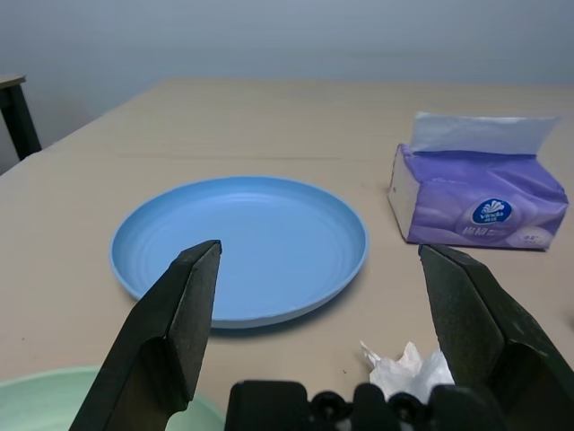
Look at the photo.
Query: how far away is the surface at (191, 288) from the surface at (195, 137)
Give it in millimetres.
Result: The distance is about 490 mm.
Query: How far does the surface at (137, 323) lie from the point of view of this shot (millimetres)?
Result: The camera is 77 mm from the surface at (137, 323).
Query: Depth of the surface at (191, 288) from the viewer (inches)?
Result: Roughly 3.6 in.
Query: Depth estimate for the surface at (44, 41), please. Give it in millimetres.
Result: The depth is 1277 mm.
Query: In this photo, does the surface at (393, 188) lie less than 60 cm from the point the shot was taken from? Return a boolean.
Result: True
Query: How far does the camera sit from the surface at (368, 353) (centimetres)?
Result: 19.9 cm from the camera.
